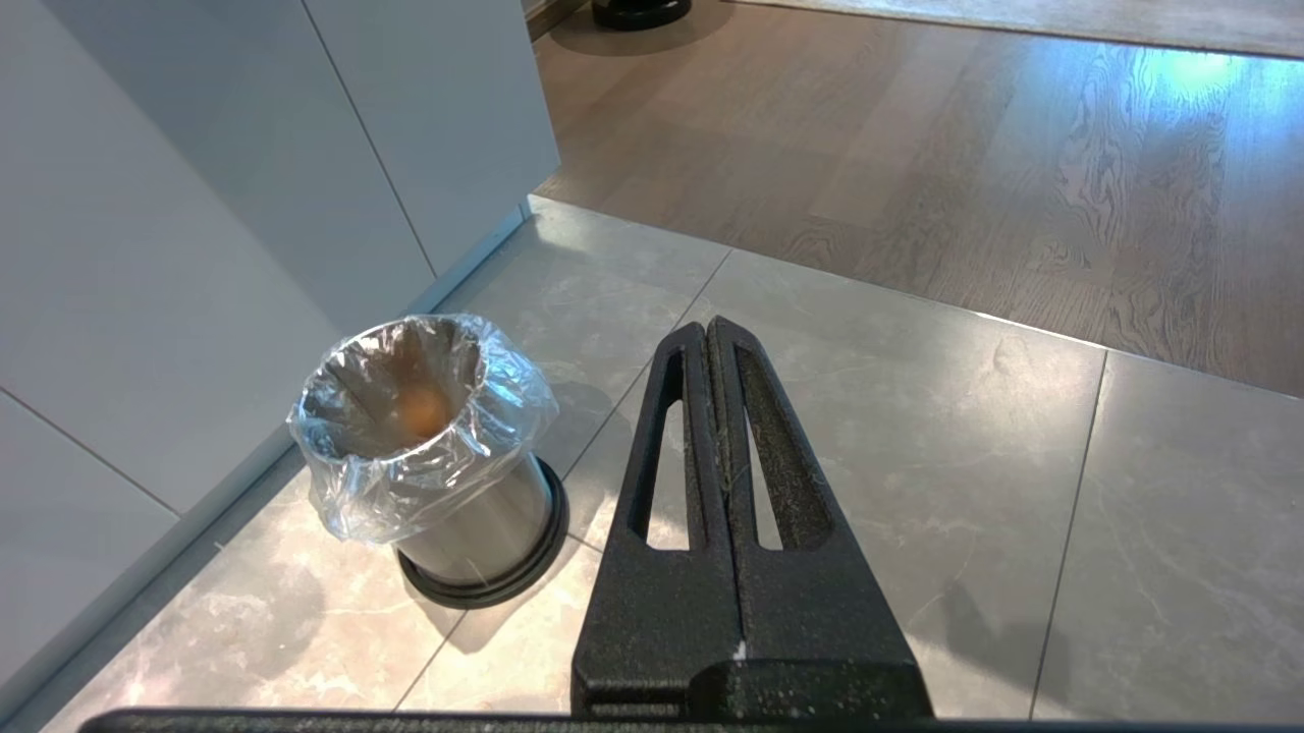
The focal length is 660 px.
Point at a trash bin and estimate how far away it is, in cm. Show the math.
Pixel: (423, 413)
Opposite edges: (394, 322), (481, 606)
Span in pixels = sqrt((481 - 394)^2 + (606 - 322)^2) = 297 px
Actual span: about 35.0 cm
Depth = focal length * actual span / span in pixels = 660 * 35.0 / 297 = 77.8 cm
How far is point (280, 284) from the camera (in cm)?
82.1
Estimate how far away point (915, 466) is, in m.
0.84
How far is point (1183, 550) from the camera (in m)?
0.73
